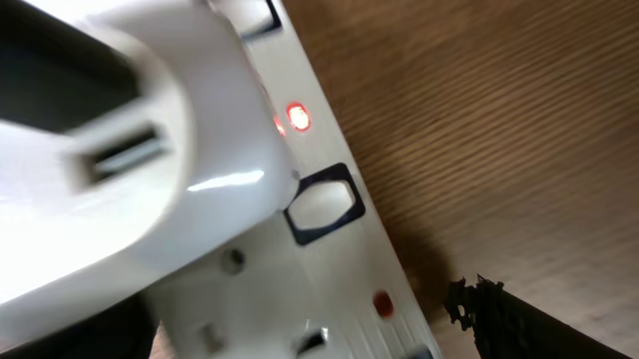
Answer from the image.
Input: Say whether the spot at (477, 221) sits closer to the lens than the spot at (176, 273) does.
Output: No
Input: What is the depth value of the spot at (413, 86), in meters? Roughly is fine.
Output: 0.11 meters
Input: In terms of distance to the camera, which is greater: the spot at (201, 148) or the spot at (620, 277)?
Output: The spot at (620, 277)
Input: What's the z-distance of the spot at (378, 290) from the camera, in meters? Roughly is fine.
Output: 0.09 meters
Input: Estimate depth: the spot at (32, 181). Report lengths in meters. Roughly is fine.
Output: 0.05 meters
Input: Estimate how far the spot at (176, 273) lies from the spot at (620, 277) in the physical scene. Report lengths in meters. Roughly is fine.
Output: 0.13 meters
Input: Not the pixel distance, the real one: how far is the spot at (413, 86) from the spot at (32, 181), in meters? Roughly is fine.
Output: 0.10 meters
